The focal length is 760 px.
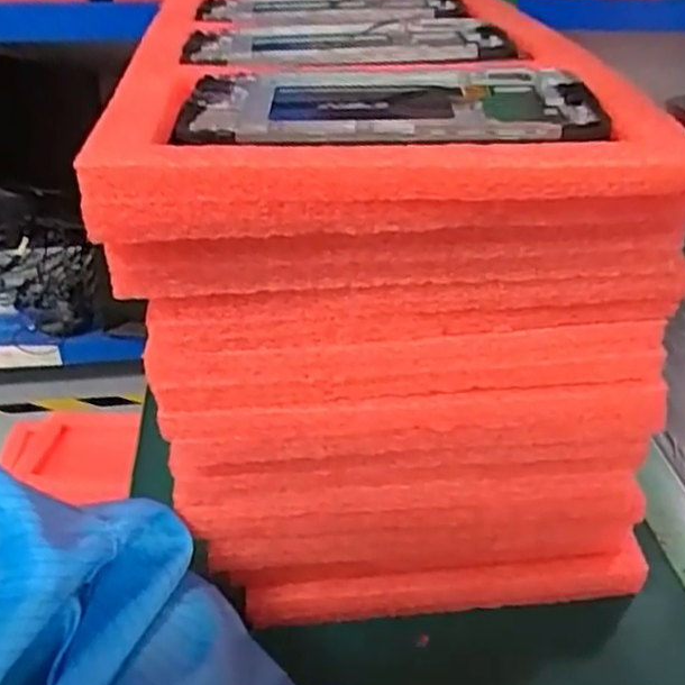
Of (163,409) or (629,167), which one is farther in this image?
(163,409)

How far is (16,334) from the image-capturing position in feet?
6.07

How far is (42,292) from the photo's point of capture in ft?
6.02

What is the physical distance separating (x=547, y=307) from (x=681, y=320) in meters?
0.41

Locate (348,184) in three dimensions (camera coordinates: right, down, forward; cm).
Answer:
(0.2, -5.0, 24.6)

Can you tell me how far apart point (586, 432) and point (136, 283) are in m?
0.19

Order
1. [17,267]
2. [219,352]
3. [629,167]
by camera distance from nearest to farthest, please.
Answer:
[629,167], [219,352], [17,267]

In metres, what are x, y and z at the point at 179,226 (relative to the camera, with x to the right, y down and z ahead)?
(-0.052, -0.037, 0.252)

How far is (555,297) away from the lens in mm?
288

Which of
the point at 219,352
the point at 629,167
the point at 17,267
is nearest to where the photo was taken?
the point at 629,167

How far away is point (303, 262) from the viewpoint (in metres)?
0.27

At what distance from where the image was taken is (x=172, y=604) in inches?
12.22

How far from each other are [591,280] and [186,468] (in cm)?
17.9

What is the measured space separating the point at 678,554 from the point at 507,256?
0.25m

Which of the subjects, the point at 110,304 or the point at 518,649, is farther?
the point at 110,304

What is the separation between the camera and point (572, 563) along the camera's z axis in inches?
15.31

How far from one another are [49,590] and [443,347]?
0.17 m

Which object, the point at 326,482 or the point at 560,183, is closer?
the point at 560,183

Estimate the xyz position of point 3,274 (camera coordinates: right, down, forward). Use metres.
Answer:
(-0.779, -0.155, 1.830)

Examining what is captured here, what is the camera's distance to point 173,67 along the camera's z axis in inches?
13.86

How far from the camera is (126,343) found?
1802 millimetres

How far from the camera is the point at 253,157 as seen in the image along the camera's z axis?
0.25 meters

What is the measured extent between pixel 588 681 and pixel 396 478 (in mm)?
146
